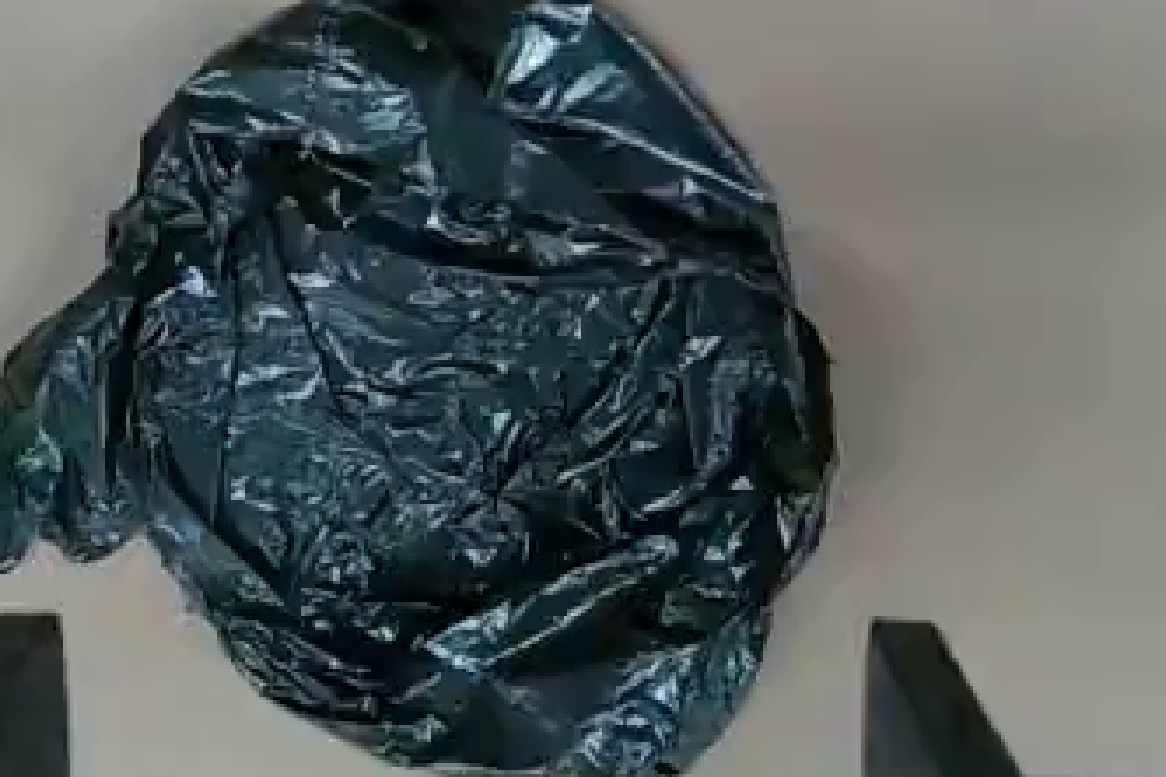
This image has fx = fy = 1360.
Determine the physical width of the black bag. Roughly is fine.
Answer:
~33 cm.
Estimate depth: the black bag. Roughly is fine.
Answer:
~62 cm.
